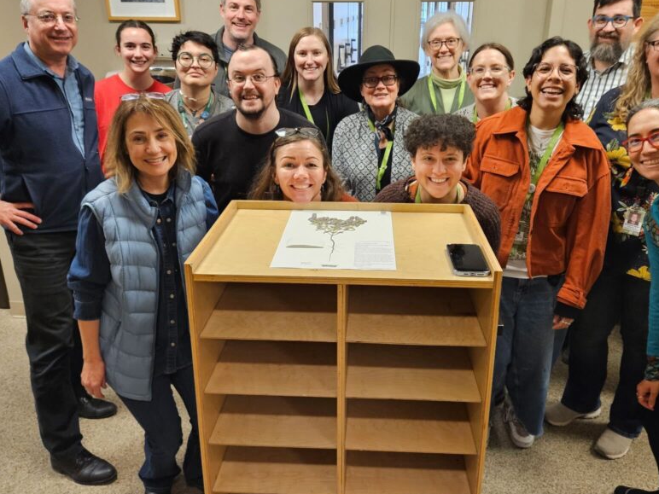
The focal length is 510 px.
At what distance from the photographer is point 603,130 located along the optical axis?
6.19 ft

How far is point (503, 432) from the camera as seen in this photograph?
230 centimetres

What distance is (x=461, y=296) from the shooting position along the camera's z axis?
136 centimetres

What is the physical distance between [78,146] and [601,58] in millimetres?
2299

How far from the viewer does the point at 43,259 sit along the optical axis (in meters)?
1.95

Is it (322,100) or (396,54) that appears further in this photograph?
(396,54)

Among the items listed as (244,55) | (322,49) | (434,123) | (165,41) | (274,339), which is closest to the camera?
(274,339)

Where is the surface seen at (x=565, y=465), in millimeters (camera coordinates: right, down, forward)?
(977, 901, 2130)

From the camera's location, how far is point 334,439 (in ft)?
4.58

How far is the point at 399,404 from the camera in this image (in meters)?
1.50

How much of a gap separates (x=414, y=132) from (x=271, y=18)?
8.36 ft

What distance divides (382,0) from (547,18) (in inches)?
45.2

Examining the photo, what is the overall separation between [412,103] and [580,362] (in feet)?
4.62

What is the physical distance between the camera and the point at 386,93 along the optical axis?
200cm

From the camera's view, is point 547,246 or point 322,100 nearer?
point 547,246

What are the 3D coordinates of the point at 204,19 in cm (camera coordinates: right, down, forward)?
(-85, -156, 350)

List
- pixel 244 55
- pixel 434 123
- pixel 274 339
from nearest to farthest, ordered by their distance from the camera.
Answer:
pixel 274 339
pixel 434 123
pixel 244 55

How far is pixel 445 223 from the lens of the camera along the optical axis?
4.56 feet

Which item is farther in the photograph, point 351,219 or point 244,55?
point 244,55

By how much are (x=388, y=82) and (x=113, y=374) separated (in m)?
1.43

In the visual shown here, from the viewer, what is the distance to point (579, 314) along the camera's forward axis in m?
2.08

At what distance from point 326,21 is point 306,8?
163 mm

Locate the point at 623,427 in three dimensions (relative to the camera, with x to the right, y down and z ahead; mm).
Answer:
(1237, 758, 2145)
